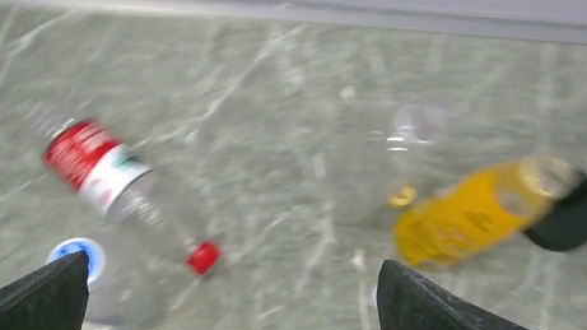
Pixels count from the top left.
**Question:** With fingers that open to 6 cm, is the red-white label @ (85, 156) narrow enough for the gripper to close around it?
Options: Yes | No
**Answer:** No

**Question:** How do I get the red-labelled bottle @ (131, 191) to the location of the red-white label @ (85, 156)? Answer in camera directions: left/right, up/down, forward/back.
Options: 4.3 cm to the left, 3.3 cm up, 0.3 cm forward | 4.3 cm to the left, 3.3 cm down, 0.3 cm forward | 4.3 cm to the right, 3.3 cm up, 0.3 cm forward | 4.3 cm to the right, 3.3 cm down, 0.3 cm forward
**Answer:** 4.3 cm to the left, 3.3 cm up, 0.3 cm forward

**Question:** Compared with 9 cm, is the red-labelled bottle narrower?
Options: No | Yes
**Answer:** Yes

